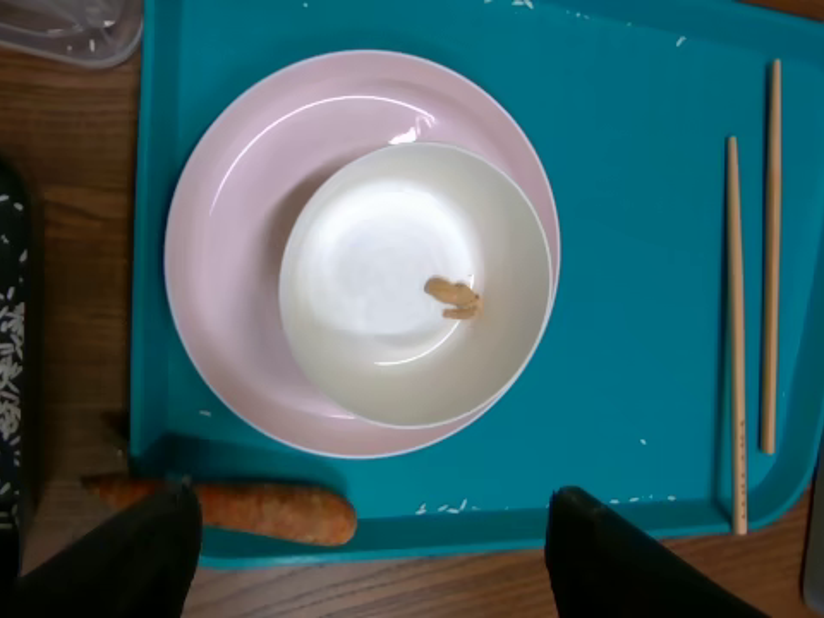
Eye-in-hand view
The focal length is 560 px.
Distance between end-effector fingertips and the white bowl at (x=418, y=215)?
0.193 metres
